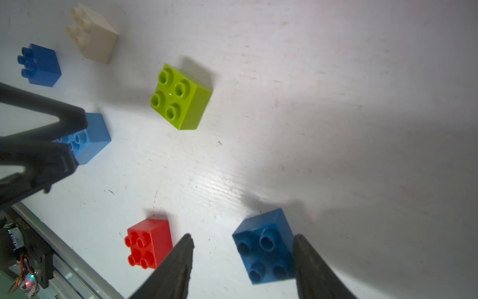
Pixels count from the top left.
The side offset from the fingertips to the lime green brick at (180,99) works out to four centimetres left.
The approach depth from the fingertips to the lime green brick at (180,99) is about five centimetres.
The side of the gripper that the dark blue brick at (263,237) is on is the right.
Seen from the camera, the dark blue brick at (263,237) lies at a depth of ten centimetres.
